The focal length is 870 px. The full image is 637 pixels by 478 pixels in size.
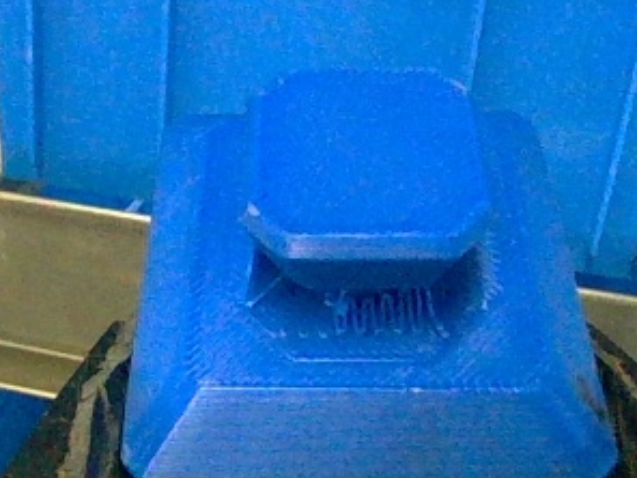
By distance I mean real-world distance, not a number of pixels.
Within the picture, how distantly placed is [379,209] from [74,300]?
320 millimetres

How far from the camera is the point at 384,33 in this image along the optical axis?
0.36m

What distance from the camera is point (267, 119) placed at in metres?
0.08

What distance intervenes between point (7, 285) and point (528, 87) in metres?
0.24

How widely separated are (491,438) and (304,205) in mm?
24

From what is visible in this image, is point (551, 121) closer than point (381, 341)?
No

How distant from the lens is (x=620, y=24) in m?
0.35

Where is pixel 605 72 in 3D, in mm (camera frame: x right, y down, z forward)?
(116, -68, 356)

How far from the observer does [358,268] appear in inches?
2.72

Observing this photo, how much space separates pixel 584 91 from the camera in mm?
360

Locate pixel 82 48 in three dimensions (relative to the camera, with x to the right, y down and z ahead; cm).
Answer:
(-10.7, -8.7, 38.4)

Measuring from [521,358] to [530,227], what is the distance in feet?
0.05

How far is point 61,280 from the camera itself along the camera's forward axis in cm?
36.5

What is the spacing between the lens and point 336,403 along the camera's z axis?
7.1 cm

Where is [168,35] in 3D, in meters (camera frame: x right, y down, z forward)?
(-0.065, -0.089, 0.371)

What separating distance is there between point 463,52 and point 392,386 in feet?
1.00

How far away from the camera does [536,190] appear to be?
0.292ft

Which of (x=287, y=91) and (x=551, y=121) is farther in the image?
(x=551, y=121)

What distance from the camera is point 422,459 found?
0.07 meters

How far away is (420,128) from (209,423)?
0.03 meters

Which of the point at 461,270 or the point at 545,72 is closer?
the point at 461,270
